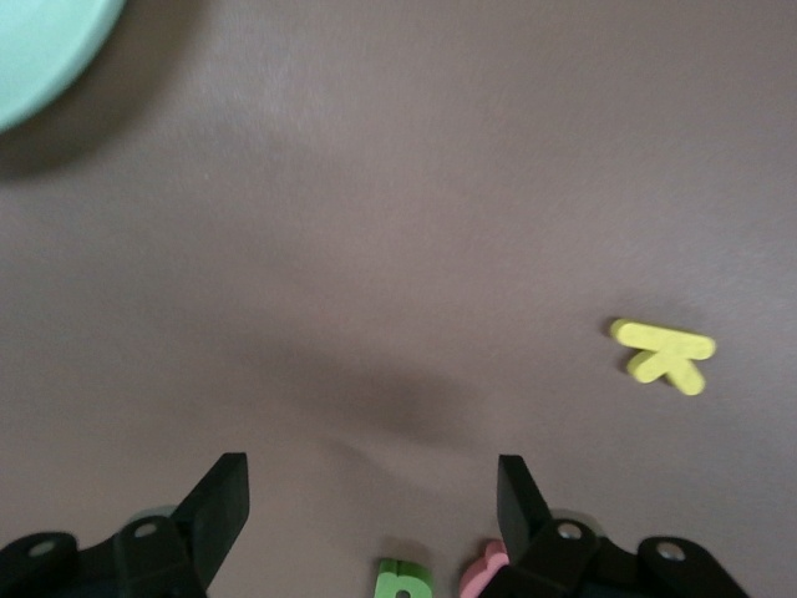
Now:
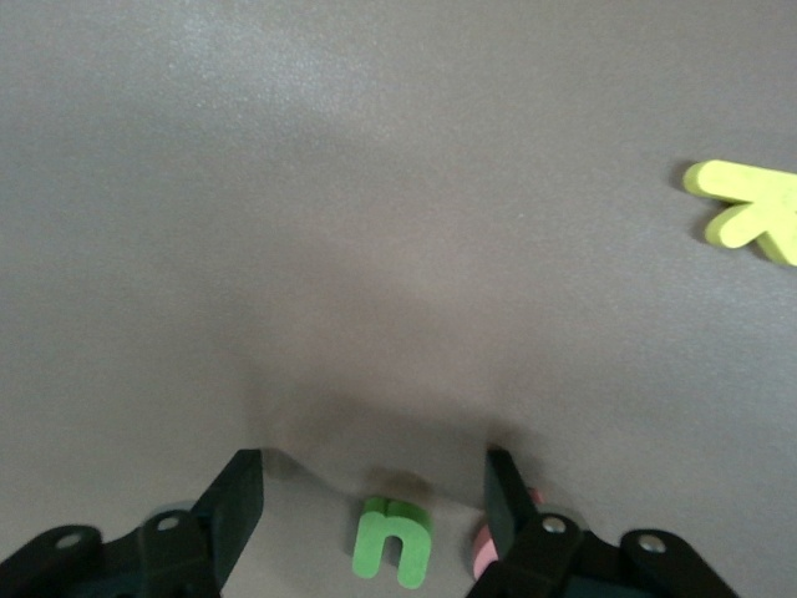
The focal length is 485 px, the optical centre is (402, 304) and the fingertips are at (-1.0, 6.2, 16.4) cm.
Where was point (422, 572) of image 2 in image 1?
out of view
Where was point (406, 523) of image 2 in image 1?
[413, 581]
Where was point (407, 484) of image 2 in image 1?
[413, 549]
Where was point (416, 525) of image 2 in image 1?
[420, 582]
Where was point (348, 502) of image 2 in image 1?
[367, 563]
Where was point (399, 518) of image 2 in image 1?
[407, 577]
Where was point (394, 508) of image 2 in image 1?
[403, 568]
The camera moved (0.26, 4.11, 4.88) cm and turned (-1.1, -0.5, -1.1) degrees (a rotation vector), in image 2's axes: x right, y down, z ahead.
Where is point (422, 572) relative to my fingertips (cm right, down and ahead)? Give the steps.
In image 1: out of view, so can't triangulate
Estimated depth ≈ 14.9 cm
Right of the camera = (x - centre x) · depth / focal length = (422 - 402) · 14.9 / 485 = 0.6 cm
Down from the camera = (y - centre y) · depth / focal length = (572 - 304) · 14.9 / 485 = 8.2 cm
From the fingertips = (right, down, depth) - fingertips = (0.6, 8.2, 14.9) - (-1.0, 6.2, 16.4) = (1.6, 2.0, -1.5) cm
Would closing now pinch that exact spot? no
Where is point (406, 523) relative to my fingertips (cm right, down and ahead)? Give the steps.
In image 1: (413, 581)
Lens distortion: small
Corrected for the turn = (413, 581) rotated by (1.1, 0.5, 1.1) degrees = (412, 569)
Parallax in y = 569 - 523 = 46 px
Pixels from centre = 569 - 304 = 265 px
Depth = (focal length · move down - pixels from centre · move ahead) / parallax = (485 · 4.11 - 265 · 4.88) / 46 = (1993.35 - 1293.2) / 46 = 700.15 / 46 = 15.2 cm
Right of the camera = (x - centre x) · depth / focal length = (406 - 402) · 15.2 / 485 = 0.1 cm
Down from the camera = (y - centre y) · depth / focal length = (523 - 304) · 15.2 / 485 = 6.9 cm
From the fingertips = (right, down, depth) - fingertips = (0.1, 6.9, 15.2) - (-1.0, 6.2, 16.4) = (1.1, 0.7, -1.2) cm
Would closing now pinch that exact spot? yes
